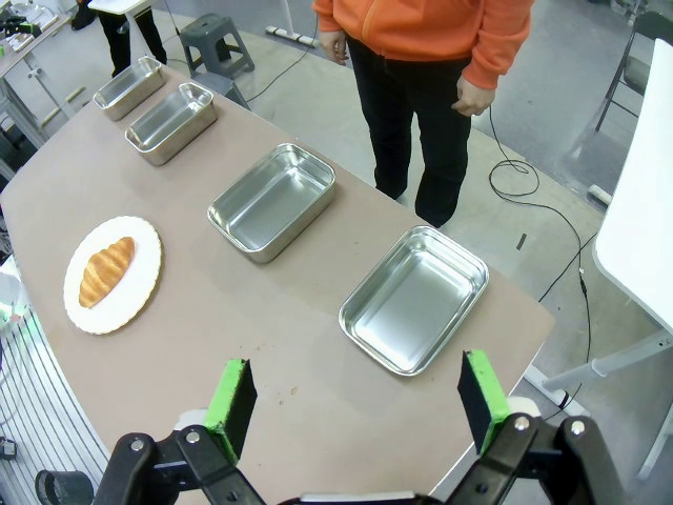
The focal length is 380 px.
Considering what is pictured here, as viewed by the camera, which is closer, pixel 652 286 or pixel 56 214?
pixel 652 286

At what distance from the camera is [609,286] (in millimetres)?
1332

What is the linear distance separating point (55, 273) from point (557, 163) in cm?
202.3

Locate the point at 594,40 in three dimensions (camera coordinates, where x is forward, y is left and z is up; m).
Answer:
(2.120, -2.018, 1.721)

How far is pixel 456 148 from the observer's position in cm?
105.4

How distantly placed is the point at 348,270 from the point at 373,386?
168 millimetres

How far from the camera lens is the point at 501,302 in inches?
19.60

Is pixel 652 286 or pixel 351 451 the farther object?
pixel 652 286

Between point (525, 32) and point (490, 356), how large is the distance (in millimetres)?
627

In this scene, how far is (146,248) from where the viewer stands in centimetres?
59.0

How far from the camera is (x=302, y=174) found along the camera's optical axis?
24.63 inches

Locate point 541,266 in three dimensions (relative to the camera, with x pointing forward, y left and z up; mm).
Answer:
(1420, -843, -26)

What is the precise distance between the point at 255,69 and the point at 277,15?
28.66 inches

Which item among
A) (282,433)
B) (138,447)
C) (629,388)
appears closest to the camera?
(138,447)

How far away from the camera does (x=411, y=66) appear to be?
0.781 metres

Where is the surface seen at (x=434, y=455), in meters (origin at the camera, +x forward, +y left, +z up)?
(0.419, -0.121, -0.241)

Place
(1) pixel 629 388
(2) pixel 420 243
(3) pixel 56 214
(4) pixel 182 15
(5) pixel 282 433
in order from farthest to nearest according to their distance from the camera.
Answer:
(4) pixel 182 15 > (1) pixel 629 388 > (3) pixel 56 214 > (2) pixel 420 243 > (5) pixel 282 433

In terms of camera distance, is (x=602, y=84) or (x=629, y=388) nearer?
(x=629, y=388)

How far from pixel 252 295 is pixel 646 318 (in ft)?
5.311

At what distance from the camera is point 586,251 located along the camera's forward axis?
1.420m

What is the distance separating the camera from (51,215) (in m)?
0.686

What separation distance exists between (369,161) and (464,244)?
1.969 ft

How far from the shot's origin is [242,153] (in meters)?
0.676
